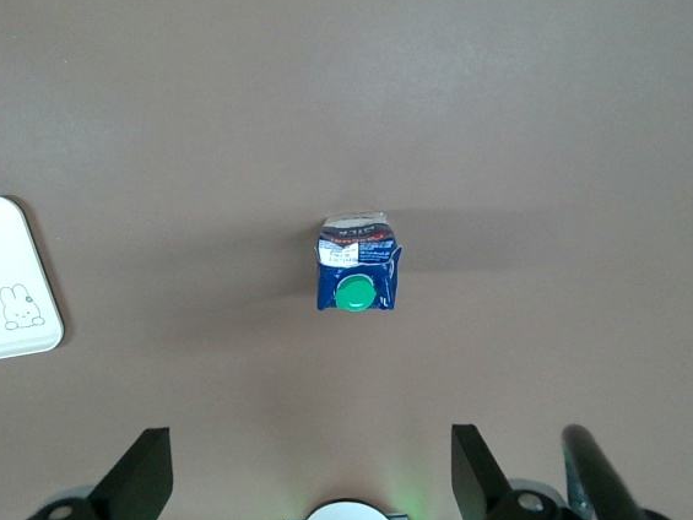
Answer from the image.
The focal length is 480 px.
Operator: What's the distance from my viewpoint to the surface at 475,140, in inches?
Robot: 22.4 in
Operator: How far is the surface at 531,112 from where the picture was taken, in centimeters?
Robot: 55.7 cm
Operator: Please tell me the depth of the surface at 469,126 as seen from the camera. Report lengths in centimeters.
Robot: 56.5 cm
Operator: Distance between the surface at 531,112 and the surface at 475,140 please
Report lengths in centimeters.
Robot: 7.1 cm
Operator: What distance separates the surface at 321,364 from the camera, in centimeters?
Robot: 65.5 cm
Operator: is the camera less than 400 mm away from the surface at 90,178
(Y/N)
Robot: N
